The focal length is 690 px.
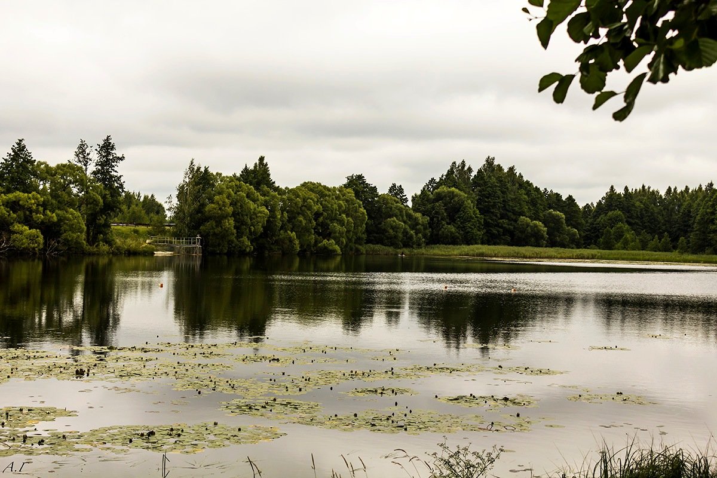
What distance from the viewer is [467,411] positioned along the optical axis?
16.6 metres

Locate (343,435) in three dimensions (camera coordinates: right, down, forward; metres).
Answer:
(-0.30, 4.07, 14.39)

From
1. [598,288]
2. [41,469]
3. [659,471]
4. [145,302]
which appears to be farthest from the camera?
[598,288]

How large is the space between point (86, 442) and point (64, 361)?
8666 millimetres

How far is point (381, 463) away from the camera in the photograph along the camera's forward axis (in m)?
12.7

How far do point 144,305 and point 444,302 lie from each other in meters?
19.2

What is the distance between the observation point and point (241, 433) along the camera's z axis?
554 inches

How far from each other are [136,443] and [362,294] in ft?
124

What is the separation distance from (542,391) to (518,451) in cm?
604

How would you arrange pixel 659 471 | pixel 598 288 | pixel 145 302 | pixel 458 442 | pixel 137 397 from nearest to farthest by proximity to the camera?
pixel 659 471 < pixel 458 442 < pixel 137 397 < pixel 145 302 < pixel 598 288

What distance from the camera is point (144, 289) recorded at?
48.8 meters

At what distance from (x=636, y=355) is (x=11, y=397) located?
2151 centimetres

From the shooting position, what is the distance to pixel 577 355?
26.2 meters

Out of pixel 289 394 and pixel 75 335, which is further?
pixel 75 335

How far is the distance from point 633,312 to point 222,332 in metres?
27.1

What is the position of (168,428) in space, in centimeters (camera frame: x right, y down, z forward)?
(-392, 390, 1428)

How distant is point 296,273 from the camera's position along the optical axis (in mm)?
73688

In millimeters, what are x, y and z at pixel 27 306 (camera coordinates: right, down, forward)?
(-16712, 3421, 34969)

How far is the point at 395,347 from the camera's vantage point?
1056 inches

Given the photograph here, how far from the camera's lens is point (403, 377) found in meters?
20.7

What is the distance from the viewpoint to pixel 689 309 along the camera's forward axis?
45500mm

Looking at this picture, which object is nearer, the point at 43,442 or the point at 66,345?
the point at 43,442
